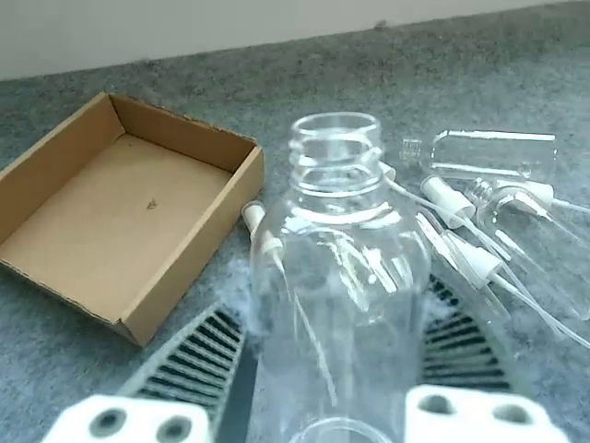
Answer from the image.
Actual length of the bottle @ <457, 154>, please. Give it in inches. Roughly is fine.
5
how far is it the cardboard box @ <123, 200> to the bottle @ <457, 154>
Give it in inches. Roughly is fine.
11
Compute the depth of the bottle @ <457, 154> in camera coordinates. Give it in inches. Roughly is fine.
14
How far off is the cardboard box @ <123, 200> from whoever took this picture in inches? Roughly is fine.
13
